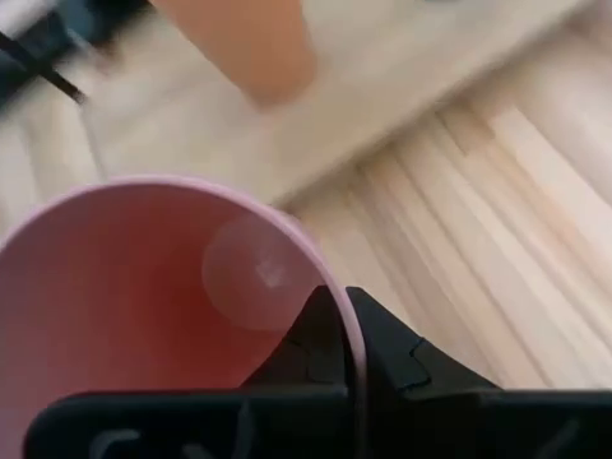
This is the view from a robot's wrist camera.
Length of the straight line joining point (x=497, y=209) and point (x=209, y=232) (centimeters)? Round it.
21 centimeters

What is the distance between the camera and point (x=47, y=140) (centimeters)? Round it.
About 44 centimeters from the camera.

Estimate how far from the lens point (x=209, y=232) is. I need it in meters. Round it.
The depth is 0.14 meters.

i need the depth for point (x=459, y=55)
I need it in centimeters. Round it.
Point (x=459, y=55) sits about 27 centimeters away.

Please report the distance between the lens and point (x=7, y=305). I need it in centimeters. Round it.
Somewhere near 9 centimeters.

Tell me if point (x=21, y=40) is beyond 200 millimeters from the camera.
Yep.

